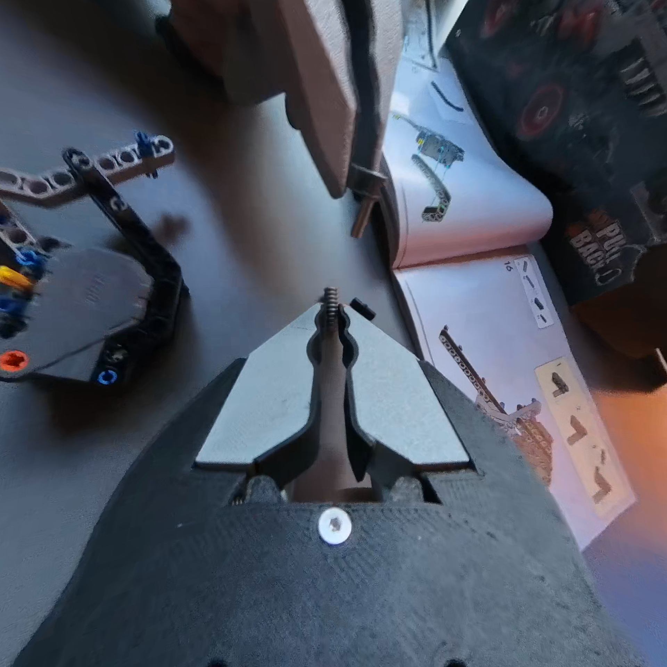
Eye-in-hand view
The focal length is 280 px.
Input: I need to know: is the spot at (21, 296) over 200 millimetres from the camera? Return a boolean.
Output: False
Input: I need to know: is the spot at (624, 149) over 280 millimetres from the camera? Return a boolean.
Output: False
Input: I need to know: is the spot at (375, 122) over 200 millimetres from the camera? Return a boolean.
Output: False
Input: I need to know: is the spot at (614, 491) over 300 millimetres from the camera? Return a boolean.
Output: False
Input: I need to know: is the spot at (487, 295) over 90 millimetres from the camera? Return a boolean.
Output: True
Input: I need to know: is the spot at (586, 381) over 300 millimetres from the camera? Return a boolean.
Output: False
